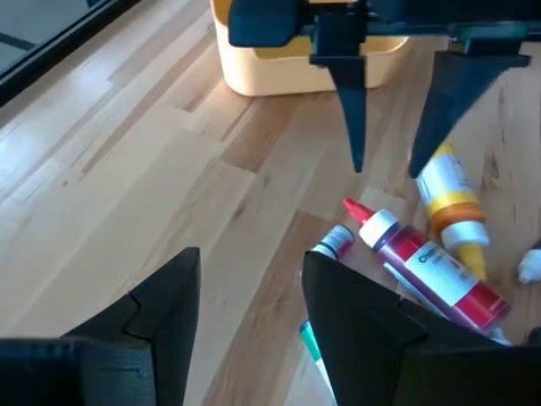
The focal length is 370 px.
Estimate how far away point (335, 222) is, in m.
0.292
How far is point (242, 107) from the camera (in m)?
0.376
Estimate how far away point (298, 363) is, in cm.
23.0
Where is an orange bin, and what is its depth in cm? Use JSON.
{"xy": [264, 71], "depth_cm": 35.3}
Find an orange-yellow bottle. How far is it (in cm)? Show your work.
Location: (443, 185)
Edge pixels: (433, 225), (478, 204)
Apparent size = sqrt((478 - 433)^2 + (225 - 204)^2) = 50 px
Actual size: about 3.4 cm
Depth = focal length * actual size / apparent size = 370 * 3.4 / 50 = 25.2 cm
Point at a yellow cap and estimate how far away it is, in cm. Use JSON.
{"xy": [471, 257], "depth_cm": 24.7}
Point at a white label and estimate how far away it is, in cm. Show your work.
Location: (441, 273)
Edge pixels: (428, 287), (454, 258)
Apparent size = sqrt((454 - 428)^2 + (287 - 258)^2) = 39 px
Actual size: about 2.5 cm
Depth = focal length * actual size / apparent size = 370 * 2.5 / 39 = 23.7 cm
